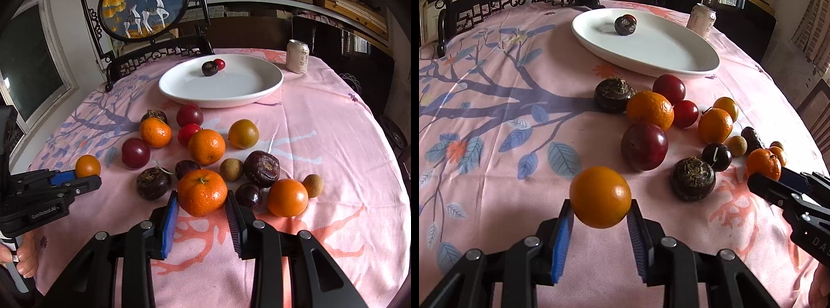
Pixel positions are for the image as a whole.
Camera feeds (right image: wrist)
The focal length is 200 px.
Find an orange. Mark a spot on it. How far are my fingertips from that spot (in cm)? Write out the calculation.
Where the fingertips would meet: at (599, 205), depth ≈ 13.1 cm
Orange: at (600, 196), depth ≈ 10.0 cm
Ahead = object depth − fingertip depth = 10.0 − 13.1 = -3.1 cm
Right of the fingertips ≈ 0.1 cm
Down from the fingertips ≈ -1.3 cm
Distance = √(ahead² + right² + down²) = √((-3.1)² + 0.1² + (-1.3)²) = 3.4 cm
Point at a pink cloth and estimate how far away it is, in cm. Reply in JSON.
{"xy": [470, 224], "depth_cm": 12.4}
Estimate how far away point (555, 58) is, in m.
0.250
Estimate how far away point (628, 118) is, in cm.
18.4
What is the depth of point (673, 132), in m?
0.201
